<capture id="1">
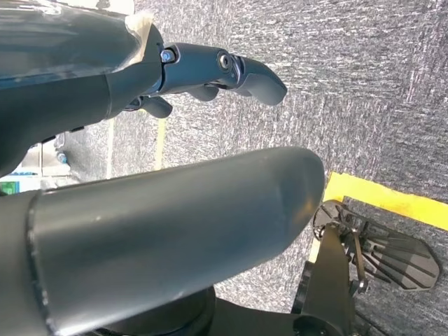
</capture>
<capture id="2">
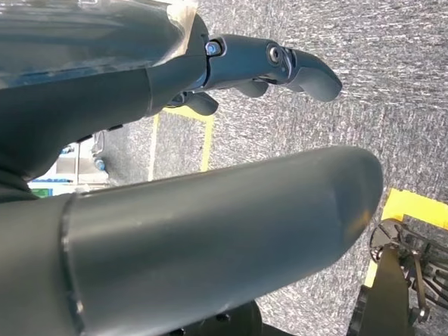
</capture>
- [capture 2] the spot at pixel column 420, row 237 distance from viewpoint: 36 cm
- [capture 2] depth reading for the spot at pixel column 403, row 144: 39 cm
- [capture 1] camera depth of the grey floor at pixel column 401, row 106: 37 cm
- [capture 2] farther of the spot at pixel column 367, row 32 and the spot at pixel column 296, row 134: The spot at pixel column 296, row 134
